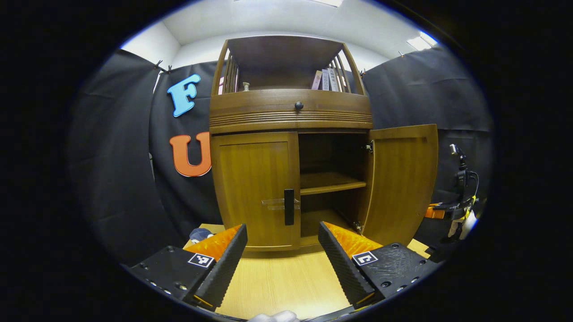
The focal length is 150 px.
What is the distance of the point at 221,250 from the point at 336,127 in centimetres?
42.4

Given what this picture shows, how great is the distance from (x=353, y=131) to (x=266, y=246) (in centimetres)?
55.7

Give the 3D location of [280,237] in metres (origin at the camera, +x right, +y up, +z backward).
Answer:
(-0.016, -0.300, -0.450)

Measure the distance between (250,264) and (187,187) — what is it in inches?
23.94

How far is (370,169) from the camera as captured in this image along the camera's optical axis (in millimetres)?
415

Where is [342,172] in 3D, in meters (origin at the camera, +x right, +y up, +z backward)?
(0.274, -0.051, -0.641)

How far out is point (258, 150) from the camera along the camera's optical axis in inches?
15.40

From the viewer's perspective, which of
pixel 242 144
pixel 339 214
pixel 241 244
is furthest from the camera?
pixel 339 214

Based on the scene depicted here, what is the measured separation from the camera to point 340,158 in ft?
2.154

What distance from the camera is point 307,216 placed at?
71.6cm

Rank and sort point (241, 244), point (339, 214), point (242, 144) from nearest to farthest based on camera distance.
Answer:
point (241, 244) → point (242, 144) → point (339, 214)

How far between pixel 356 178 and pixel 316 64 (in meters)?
0.679

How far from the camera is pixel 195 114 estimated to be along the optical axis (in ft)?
2.269

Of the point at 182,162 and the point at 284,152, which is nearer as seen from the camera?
the point at 284,152

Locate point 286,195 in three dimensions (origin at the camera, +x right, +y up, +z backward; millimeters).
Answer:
(5, -106, -405)

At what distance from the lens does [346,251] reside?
3.22 inches

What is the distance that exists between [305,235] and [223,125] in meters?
0.572

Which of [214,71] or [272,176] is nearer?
[272,176]

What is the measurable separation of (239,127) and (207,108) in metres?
0.548

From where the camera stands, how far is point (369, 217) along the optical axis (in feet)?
1.383

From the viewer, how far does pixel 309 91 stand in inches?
14.90

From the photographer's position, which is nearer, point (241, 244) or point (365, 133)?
point (241, 244)

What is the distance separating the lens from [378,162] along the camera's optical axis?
14.82 inches
